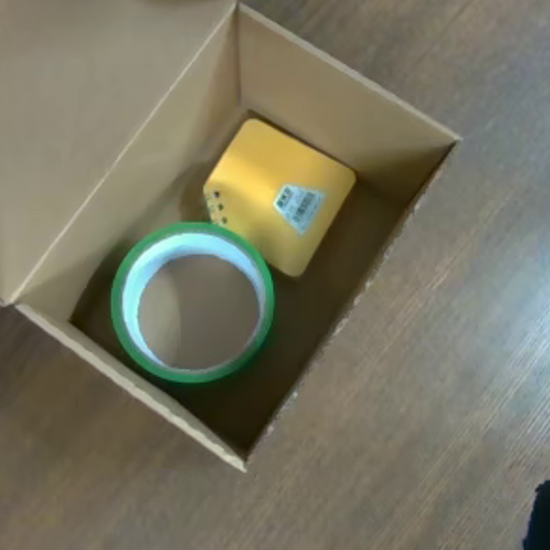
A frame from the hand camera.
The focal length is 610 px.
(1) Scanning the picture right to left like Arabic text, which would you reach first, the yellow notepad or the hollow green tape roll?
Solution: the yellow notepad
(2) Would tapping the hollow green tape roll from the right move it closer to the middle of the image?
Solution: no
